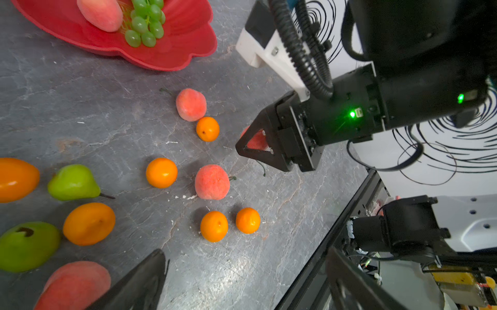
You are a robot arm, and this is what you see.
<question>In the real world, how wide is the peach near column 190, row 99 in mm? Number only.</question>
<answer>39</answer>
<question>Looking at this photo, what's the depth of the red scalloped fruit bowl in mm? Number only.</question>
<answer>289</answer>
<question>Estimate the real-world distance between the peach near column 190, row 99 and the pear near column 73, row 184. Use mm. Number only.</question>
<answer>143</answer>
